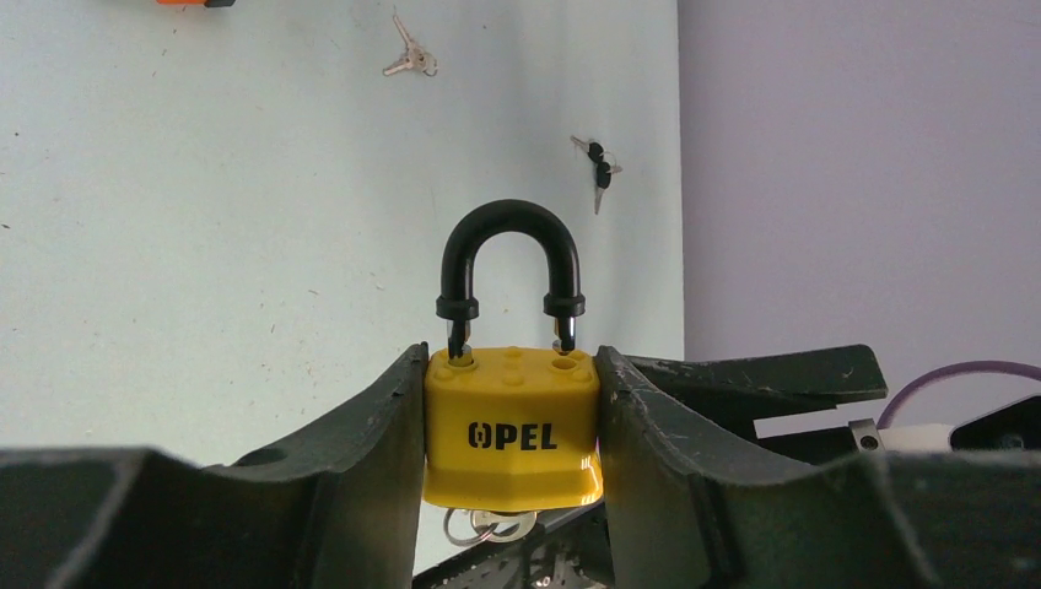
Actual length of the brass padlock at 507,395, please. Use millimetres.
Around 76 millimetres.
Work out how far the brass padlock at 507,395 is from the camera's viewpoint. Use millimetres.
Around 126 millimetres.
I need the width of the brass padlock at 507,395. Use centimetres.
Around 4.1 centimetres.
